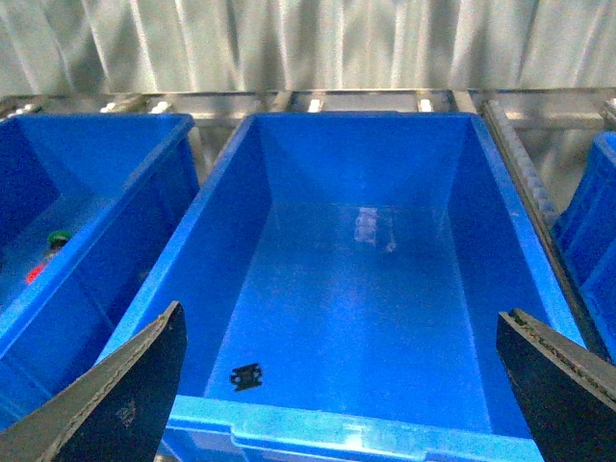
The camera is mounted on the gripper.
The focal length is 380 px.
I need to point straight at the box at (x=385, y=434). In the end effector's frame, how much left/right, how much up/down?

Right by 38 mm; down by 147 mm

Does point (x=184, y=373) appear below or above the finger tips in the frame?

Below

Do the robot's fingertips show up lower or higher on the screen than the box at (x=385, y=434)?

Higher

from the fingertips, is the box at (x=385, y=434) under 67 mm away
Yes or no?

No

